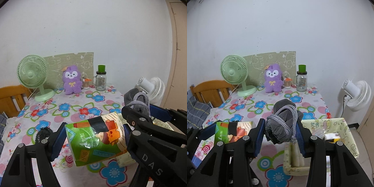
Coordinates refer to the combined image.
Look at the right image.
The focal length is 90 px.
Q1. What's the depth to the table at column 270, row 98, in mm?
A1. 576 mm

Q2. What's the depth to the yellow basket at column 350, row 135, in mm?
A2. 173 mm

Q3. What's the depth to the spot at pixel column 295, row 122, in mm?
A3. 105 mm

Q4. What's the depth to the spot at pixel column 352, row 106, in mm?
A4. 536 mm

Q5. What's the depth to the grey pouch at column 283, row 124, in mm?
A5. 100 mm

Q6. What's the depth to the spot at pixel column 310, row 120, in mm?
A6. 252 mm

